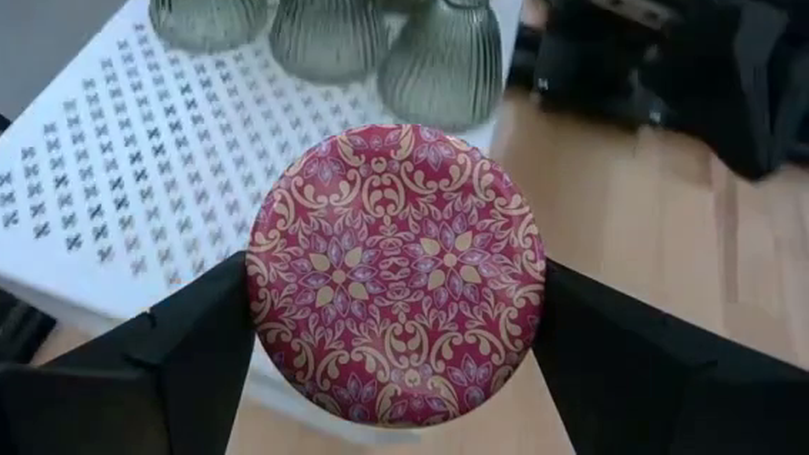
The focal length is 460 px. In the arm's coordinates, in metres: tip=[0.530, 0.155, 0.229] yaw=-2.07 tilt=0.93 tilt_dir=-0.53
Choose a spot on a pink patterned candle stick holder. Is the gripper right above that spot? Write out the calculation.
Pink patterned candle stick holder: pixel (395, 277)
Spot straight below the gripper: (395, 275)
Error right in the picture: about -0.002 m
Error up in the picture: about -0.007 m
Picture right, in the arm's axes = (cos(yaw), sin(yaw)) = (cos(-2.07), sin(-2.07)) = (-0.479, -0.878)
Picture up, in the arm's axes = (-sin(yaw), cos(yaw)) = (0.878, -0.479)
Move = error right * picture right + error up * picture up = -0.002 * (-0.479, -0.878) + (-0.007) * (0.878, -0.479) = (-0.005, 0.005) m
Goal = tip + move = (0.530, 0.155) + (-0.005, 0.005) = (0.525, 0.160) m
Distance to move = sqrt((-0.005)^2 + 0.005^2) = 0.007 m
Lined up (within 0.02 m)? 0.007 < 0.02, so yes
